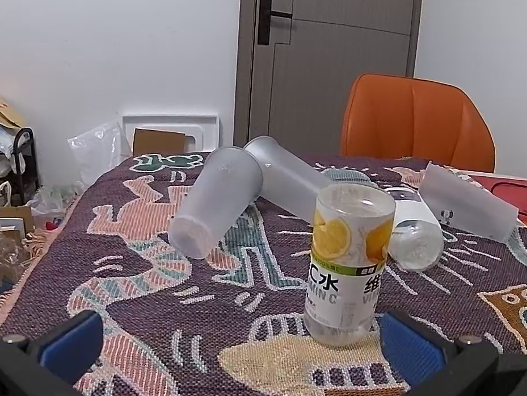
Pulling the lemon-printed cup toward the side edge of the photo it's closest to: right or left?
Answer: right
Which half of the photo could be discarded by mistake without losing the lemon-printed cup, right or left?
Answer: left
